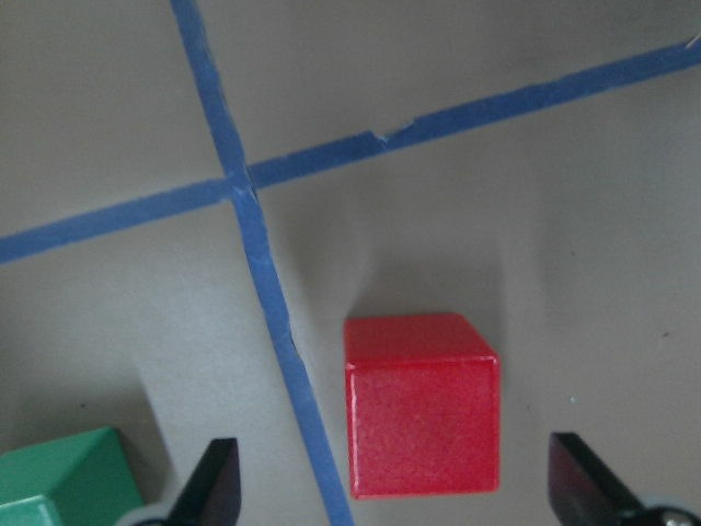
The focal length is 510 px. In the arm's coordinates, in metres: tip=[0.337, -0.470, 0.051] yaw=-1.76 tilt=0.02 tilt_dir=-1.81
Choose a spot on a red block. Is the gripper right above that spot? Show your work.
Red block: pixel (422, 404)
Going straight down, the gripper lands at: (389, 443)
Gap right in the picture ≈ 0.011 m
Gap up in the picture ≈ 0.012 m
Picture right, in the arm's axes = (cos(yaw), sin(yaw)) = (cos(-1.76), sin(-1.76)) = (-0.188, -0.982)
Picture up, in the arm's axes = (-sin(yaw), cos(yaw)) = (0.982, -0.188)
Move = gap right × picture right + gap up × picture up = 0.011 × (-0.188, -0.982) + 0.012 × (0.982, -0.188) = (0.010, -0.013) m
Goal = tip + move = (0.337, -0.470) + (0.010, -0.013) = (0.347, -0.483) m
Distance to move = √(0.010² + (-0.013)²) = 0.016 m
Lined up (within 0.02 m)? 0.016 < 0.02, so yes
